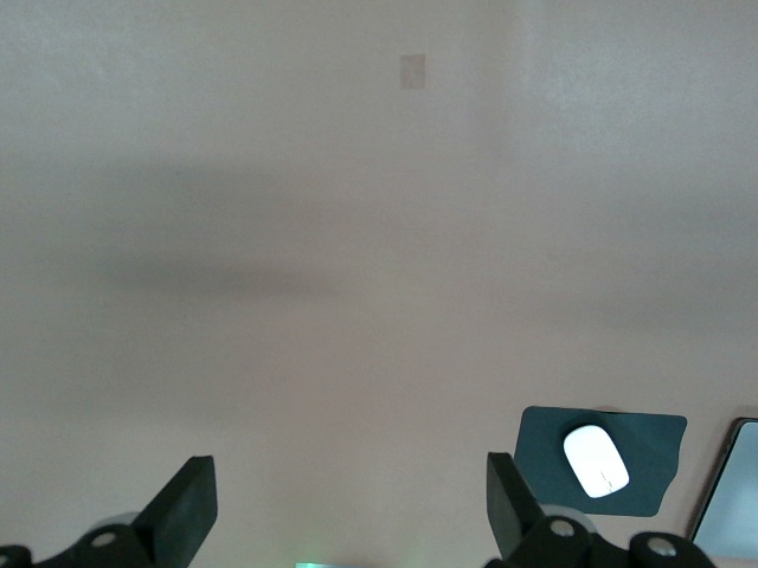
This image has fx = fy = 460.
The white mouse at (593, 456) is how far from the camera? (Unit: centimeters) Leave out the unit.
54.9
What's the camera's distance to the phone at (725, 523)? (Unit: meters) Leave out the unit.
0.600
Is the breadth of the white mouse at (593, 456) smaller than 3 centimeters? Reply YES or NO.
NO
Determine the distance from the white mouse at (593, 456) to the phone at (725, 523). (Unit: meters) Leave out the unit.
0.230
